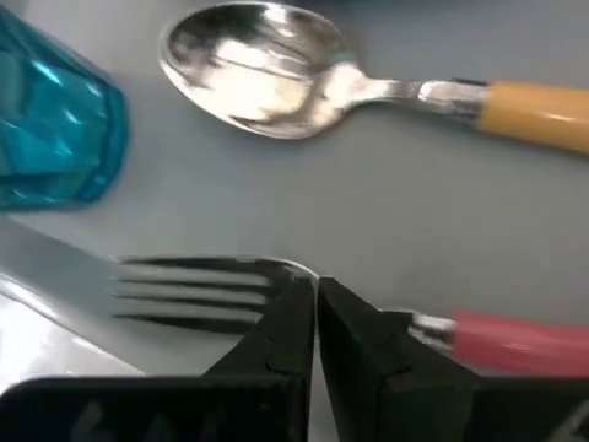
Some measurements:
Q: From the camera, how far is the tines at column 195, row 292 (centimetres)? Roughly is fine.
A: 13 cm
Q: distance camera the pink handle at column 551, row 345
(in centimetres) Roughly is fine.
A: 10 cm
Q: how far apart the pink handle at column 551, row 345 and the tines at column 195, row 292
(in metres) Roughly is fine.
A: 0.10 m
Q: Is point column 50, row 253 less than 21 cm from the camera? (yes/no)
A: yes
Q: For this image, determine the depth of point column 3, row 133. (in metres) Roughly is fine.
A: 0.11 m
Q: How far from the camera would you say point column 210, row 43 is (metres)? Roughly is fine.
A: 0.13 m
